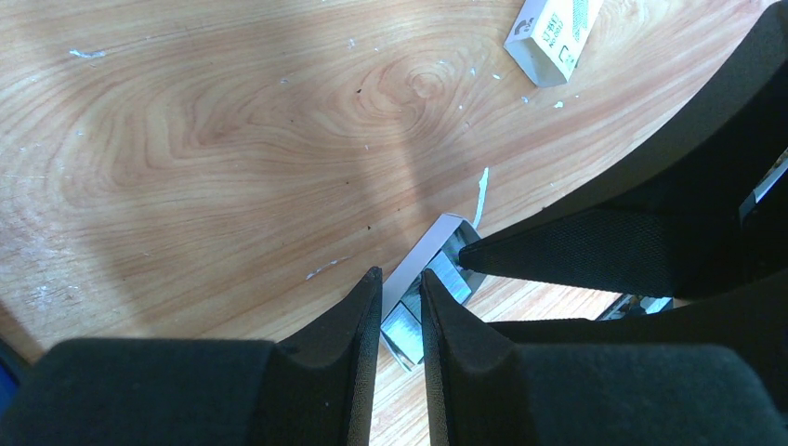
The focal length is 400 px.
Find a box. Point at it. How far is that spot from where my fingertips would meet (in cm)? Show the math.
Where the fingertips would meet: pixel (399, 277), depth: about 14.9 cm
Box: pixel (548, 36), depth: about 16.6 cm
Ahead = object depth - fingertip depth = 16.6 - 14.9 = 1.7 cm
Right of the fingertips: about 6.2 cm
Down from the fingertips: about -9.8 cm
Straight-line distance = sqrt(ahead^2 + right^2 + down^2) = sqrt(1.7^2 + 6.2^2 + (-9.8)^2) = 11.7 cm
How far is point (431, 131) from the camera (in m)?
0.16
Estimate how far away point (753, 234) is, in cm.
9.9
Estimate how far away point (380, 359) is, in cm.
16.3
